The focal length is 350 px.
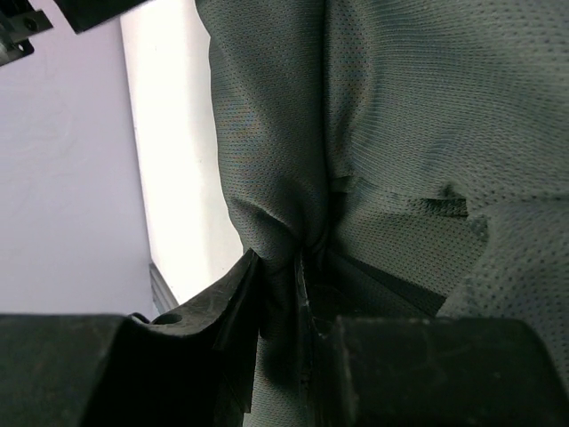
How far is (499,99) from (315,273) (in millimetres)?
69

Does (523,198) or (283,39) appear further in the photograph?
(283,39)

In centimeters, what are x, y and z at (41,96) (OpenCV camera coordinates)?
(-35.9, -16.5, 49.6)

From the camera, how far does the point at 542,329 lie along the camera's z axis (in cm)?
6.5

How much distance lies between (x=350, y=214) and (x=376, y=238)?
1.3 cm

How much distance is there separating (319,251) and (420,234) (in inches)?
1.65

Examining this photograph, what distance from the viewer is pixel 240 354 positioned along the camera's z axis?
0.082 metres

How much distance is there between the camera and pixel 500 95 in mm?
72

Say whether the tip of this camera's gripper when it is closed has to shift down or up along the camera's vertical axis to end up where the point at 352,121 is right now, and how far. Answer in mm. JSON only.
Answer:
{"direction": "up", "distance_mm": 47}

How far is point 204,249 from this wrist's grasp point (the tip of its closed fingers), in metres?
0.180

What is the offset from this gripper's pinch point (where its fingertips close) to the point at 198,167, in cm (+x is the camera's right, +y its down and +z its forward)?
(-7.2, -5.5, 14.2)

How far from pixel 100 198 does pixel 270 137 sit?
0.544 m

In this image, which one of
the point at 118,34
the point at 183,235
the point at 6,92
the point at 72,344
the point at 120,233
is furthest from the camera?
the point at 120,233

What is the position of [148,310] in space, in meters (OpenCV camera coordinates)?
(-0.263, 0.181, 0.641)

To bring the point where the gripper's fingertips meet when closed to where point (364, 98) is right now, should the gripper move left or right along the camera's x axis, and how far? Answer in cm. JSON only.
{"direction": "right", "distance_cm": 2.7}

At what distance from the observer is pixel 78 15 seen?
6.51 inches

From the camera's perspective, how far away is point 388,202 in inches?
3.89

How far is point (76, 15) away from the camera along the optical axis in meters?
0.166

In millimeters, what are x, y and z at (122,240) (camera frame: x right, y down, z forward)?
(-289, 49, 593)

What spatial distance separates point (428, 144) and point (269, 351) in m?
0.088

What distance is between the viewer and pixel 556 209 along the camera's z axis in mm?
64

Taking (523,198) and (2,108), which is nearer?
(523,198)

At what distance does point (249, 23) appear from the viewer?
10.7cm

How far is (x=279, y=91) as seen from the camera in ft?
0.360

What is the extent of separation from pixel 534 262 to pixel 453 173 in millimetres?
25

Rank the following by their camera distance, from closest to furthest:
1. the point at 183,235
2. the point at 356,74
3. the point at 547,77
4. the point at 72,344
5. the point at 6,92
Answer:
the point at 72,344, the point at 547,77, the point at 356,74, the point at 183,235, the point at 6,92
